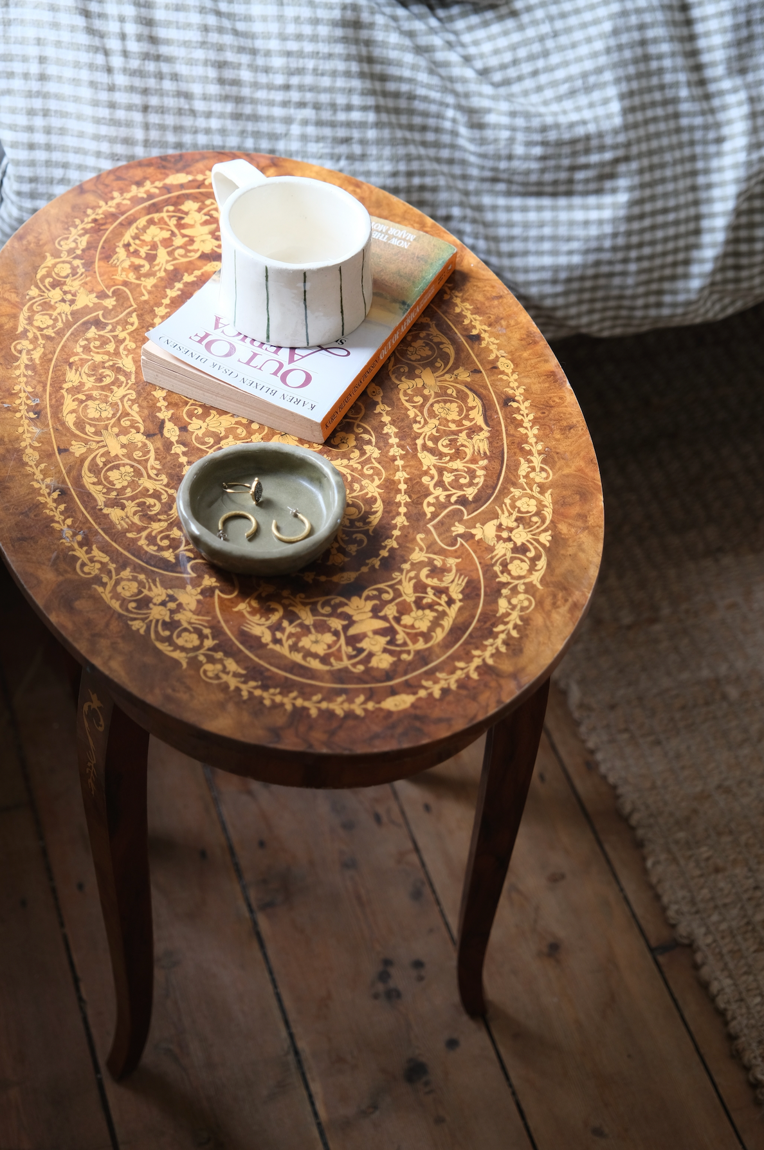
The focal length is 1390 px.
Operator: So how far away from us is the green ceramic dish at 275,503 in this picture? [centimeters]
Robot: 84.7 centimetres
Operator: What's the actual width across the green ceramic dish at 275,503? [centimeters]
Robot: 10.1 centimetres
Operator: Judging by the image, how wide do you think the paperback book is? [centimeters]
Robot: 12.5 centimetres
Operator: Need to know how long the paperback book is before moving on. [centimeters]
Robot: 21.3 centimetres
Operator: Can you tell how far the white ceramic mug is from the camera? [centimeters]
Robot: 94.3 centimetres
